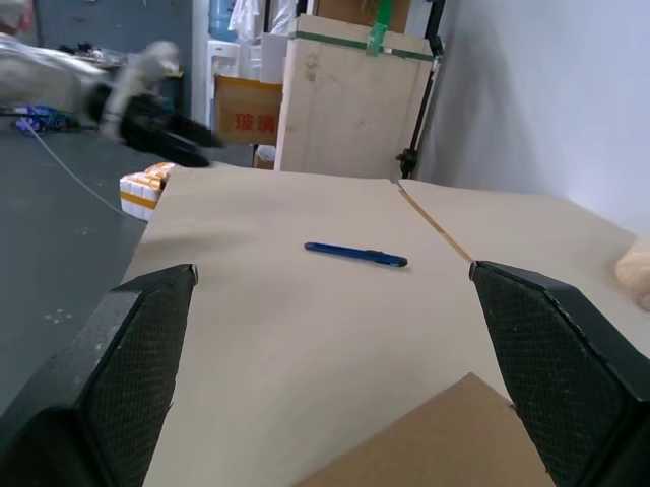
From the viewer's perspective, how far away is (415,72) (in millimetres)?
1172

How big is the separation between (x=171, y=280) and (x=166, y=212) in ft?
1.47

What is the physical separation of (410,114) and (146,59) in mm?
969

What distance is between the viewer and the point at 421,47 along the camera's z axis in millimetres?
1138

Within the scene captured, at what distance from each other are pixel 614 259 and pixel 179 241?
607 millimetres

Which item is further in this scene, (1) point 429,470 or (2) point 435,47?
(2) point 435,47

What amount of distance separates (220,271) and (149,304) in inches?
13.17

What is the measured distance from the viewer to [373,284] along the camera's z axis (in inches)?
16.65

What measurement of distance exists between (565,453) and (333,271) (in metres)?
0.37

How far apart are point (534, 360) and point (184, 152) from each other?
401 mm

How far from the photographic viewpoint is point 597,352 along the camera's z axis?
0.200ft

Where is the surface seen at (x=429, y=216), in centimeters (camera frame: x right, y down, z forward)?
(17.4, -4.1, 63.3)

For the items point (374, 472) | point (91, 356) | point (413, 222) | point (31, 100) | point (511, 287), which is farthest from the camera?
point (413, 222)

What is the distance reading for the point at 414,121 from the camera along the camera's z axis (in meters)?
1.23

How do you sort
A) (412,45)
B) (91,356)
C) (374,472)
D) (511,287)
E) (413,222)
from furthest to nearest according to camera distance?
1. (412,45)
2. (413,222)
3. (374,472)
4. (511,287)
5. (91,356)

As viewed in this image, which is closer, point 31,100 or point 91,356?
point 91,356

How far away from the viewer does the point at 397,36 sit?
110.3 centimetres

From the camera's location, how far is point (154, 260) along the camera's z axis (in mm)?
402

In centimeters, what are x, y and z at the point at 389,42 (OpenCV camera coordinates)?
(19.5, -55.7, 110.5)

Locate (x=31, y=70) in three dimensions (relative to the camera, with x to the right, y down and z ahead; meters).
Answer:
(-0.254, -0.153, 0.352)

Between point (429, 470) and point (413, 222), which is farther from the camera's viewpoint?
point (413, 222)

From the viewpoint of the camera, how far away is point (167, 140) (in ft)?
1.33

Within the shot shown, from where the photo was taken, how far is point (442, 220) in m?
0.63
